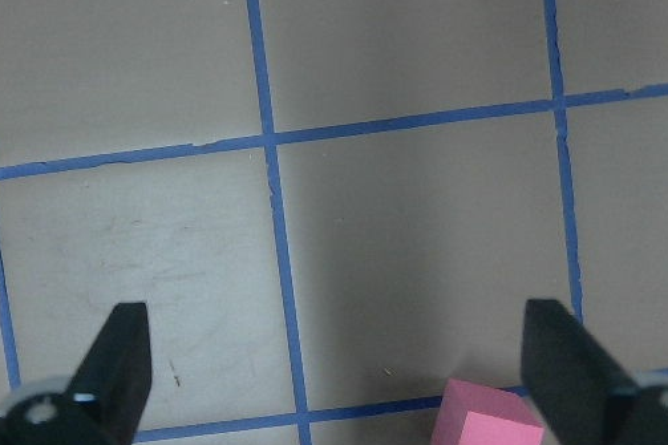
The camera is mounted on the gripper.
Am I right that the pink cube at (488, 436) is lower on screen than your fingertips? Yes.
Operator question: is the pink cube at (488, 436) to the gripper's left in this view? No.
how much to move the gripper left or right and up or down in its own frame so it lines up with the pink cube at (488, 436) Right by 13.0cm, down by 22.4cm.
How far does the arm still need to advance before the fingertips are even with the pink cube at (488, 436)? 26.6cm.
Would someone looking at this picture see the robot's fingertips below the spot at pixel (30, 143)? Yes.
